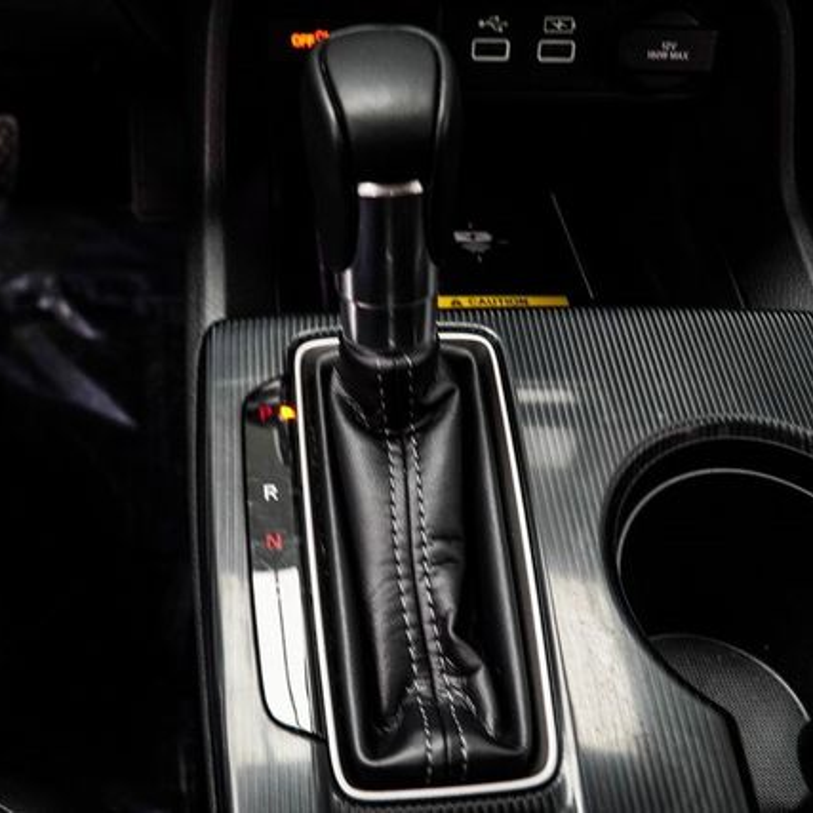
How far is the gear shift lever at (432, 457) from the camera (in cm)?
28.2
